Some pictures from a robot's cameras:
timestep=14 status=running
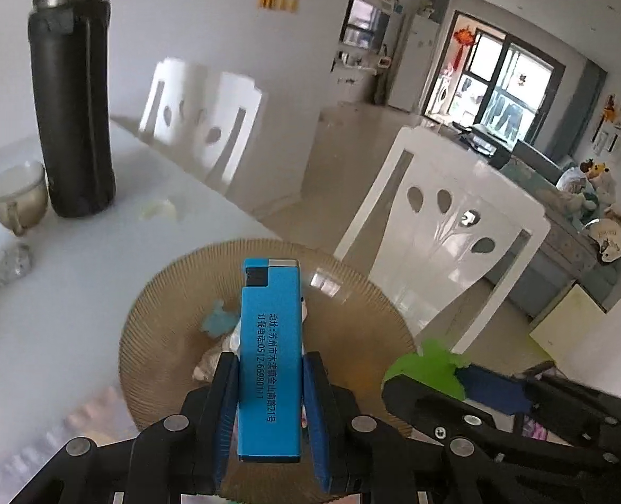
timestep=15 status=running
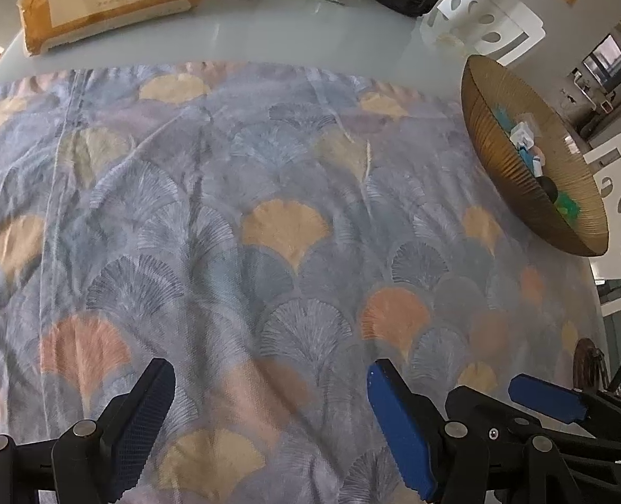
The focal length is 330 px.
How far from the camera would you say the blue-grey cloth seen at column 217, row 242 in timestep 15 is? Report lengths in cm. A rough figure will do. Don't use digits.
Eighteen centimetres.
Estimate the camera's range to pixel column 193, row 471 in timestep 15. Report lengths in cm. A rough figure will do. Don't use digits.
Thirteen centimetres.
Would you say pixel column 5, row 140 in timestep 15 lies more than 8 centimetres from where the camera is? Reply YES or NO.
YES.
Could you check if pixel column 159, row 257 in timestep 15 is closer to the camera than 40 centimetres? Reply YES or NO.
YES.
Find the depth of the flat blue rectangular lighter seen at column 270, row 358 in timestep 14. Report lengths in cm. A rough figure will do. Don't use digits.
Ten centimetres.
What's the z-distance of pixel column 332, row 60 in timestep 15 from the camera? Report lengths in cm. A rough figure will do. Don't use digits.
Thirty centimetres.
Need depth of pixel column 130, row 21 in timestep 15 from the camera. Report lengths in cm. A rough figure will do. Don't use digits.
Twenty-three centimetres.
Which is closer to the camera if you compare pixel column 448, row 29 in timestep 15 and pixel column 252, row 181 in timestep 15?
Pixel column 252, row 181 in timestep 15.
